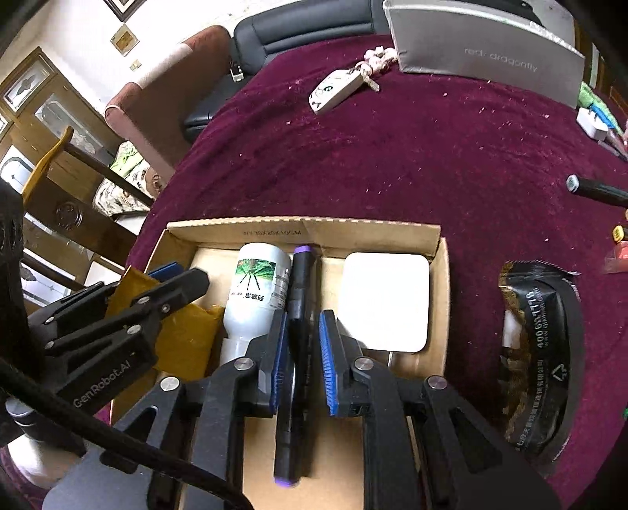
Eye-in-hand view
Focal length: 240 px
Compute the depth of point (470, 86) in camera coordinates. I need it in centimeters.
Approximately 17.7cm.

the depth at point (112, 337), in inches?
2.9in from the camera.

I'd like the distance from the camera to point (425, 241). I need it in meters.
Point (425, 241) sits about 0.108m away.

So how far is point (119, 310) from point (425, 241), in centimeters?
Roughly 16.7cm.

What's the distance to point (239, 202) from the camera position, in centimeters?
Depth: 21.3cm.

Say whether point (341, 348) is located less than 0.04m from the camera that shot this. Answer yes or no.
no

